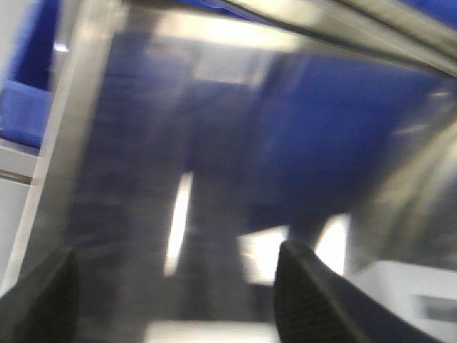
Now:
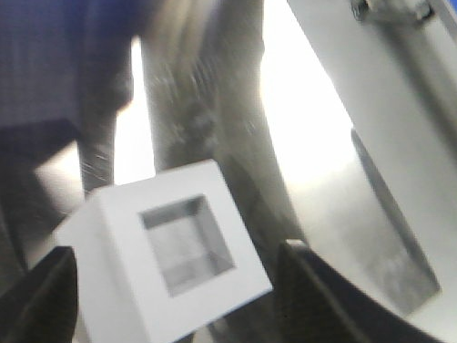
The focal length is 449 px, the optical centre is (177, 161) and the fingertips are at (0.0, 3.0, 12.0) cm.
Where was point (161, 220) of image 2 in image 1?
[431, 315]
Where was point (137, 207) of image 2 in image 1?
[417, 288]
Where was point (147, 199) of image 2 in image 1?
[426, 286]
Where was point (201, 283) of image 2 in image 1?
out of view
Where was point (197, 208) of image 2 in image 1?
out of view
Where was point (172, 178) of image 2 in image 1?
[449, 277]
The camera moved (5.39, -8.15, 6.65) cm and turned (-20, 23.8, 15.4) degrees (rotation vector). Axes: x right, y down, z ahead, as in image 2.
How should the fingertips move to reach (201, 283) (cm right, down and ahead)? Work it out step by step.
In image 1: out of view, so can't triangulate
Estimated depth ≈ 25.3 cm
Right of the camera = (x - centre x) × depth / focal length = (201 - 177) × 25.3 / 449 = 1.4 cm
Down from the camera = (y - centre y) × depth / focal length = (283 - 161) × 25.3 / 449 = 6.9 cm
From the fingertips = (right, down, depth) - fingertips = (1.4, 6.9, 25.3) - (0.0, 3.0, 12.0) = (1.4, 3.9, 13.3) cm
Would the fingertips close on that exact spot? no
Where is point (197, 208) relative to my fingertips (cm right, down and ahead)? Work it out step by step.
In image 1: out of view, so can't triangulate
Estimated depth ≈ 28.6 cm
Right of the camera = (x - centre x) × depth / focal length = (197 - 177) × 28.6 / 449 = 1.3 cm
Down from the camera = (y - centre y) × depth / focal length = (208 - 161) × 28.6 / 449 = 3.0 cm
From the fingertips = (right, down, depth) - fingertips = (1.3, 3.0, 28.6) - (0.0, 3.0, 12.0) = (1.3, 0.0, 16.6) cm
Would the fingertips close on that exact spot? no
